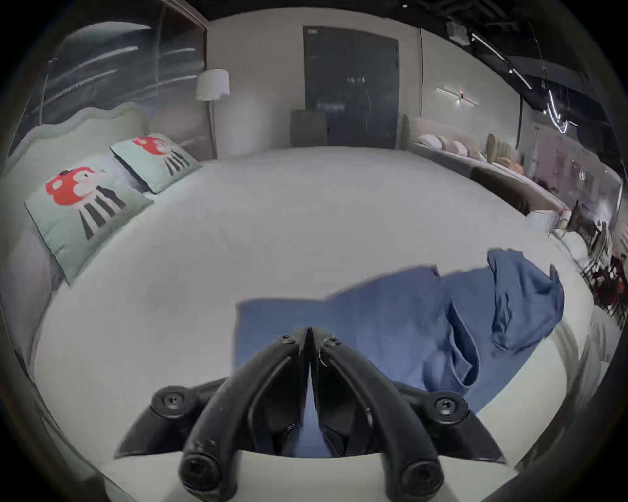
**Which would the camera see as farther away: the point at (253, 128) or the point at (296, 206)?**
the point at (253, 128)

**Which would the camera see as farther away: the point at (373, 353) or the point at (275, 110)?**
the point at (275, 110)

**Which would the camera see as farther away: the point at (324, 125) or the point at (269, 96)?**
the point at (269, 96)

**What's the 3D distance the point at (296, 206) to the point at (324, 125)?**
5.5 ft

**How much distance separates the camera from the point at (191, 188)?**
1.8 ft

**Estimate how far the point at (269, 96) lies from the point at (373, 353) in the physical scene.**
9.4 ft

